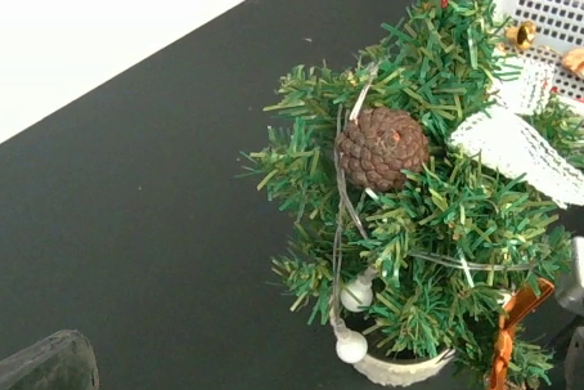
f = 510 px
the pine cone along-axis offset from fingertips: 12.3 centimetres.
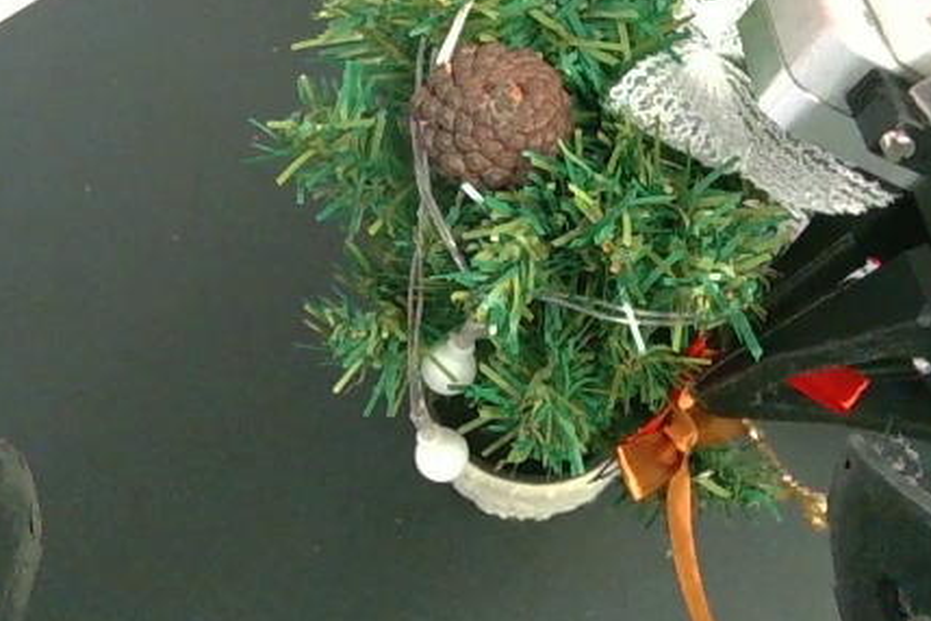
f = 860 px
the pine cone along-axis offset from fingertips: 12.1 centimetres.
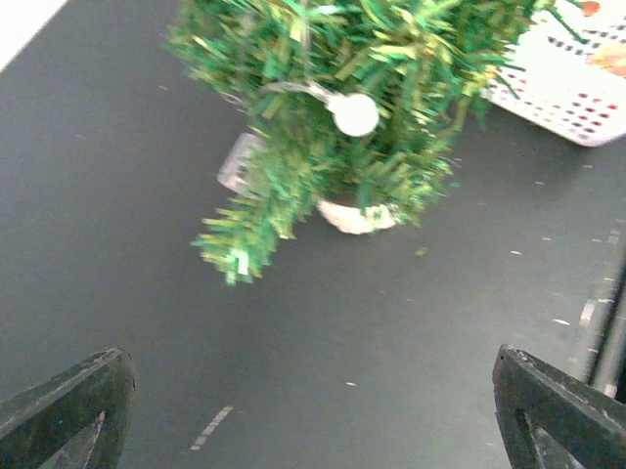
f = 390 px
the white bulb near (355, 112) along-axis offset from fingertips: 7.6 centimetres.
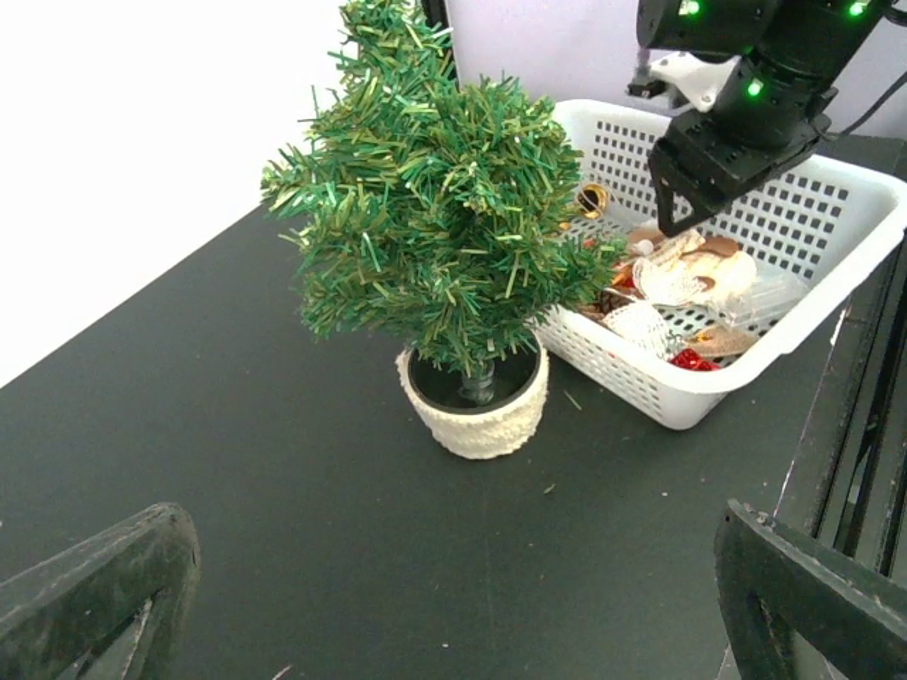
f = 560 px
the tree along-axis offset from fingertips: 19.1 centimetres.
